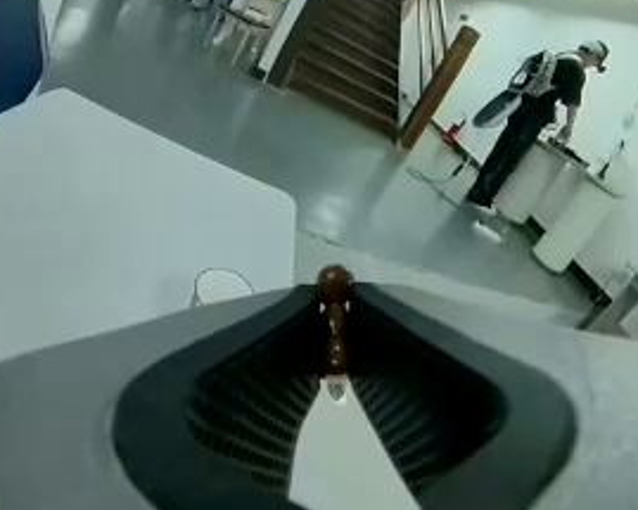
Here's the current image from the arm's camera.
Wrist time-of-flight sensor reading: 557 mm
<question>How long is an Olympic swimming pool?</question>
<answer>50 metres</answer>
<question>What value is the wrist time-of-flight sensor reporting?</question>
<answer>557 mm</answer>
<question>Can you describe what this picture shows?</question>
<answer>A tilted, wide-angle view from a gripper camera shows a pale table up close, with a person standing at a counter and a staircase in the background of a room with a shiny floor.</answer>
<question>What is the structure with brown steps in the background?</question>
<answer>It is a staircase.</answer>
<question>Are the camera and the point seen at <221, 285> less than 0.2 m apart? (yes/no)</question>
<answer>No</answer>
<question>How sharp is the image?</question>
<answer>It is rather soft and low in detail, especially in the background.</answer>
